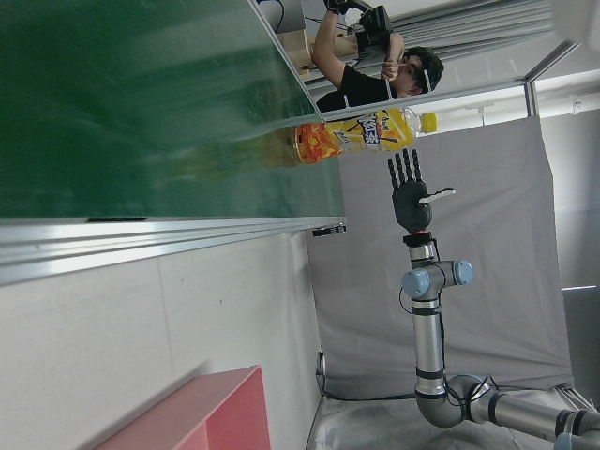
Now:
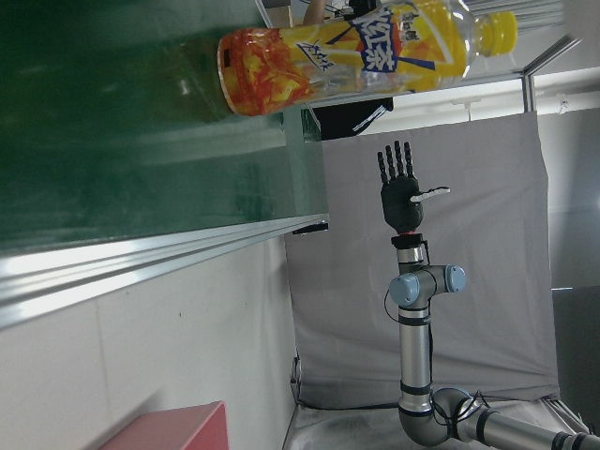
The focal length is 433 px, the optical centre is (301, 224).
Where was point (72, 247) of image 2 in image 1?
[196, 218]
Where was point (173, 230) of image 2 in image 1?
[236, 216]
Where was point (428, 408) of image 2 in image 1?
[442, 391]
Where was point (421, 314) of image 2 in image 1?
[432, 304]
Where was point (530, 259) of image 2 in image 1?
[538, 254]
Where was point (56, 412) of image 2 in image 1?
[139, 363]
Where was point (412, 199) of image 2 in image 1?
[420, 201]
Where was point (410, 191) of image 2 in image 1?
[418, 194]
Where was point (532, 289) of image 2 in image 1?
[541, 282]
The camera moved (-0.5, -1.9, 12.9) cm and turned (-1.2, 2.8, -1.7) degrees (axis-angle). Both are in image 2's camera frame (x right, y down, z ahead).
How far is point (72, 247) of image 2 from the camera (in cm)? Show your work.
Same point in image 1: (196, 218)
Lens distortion: small
Corrected for the turn = (196, 218) rotated by (1.2, -2.8, 1.7) degrees = (174, 205)
Disparity in x = 174 - 72 = 102 px
Pixels from centre = 174 - 301 = -127 px
Depth = (focal length * move right - pixels from centre * move ahead) / disparity = (433 * (-0.5) - (-127) * 12.9) / 102 = (-216.5 - (-1638.3)) / 102 = 1421.8 / 102 = 13.9 cm
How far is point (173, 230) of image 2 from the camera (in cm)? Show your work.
Same point in image 1: (236, 216)
Lens distortion: small
Corrected for the turn = (236, 216) rotated by (1.2, -2.8, 1.7) degrees = (215, 205)
Disparity in x = 215 - 173 = 42 px
Pixels from centre = 215 - 301 = -86 px
Depth = (focal length * move right - pixels from centre * move ahead) / disparity = (433 * (-0.5) - (-86) * 12.9) / 42 = (-216.5 - (-1109.4)) / 42 = 892.9 / 42 = 21.3 cm
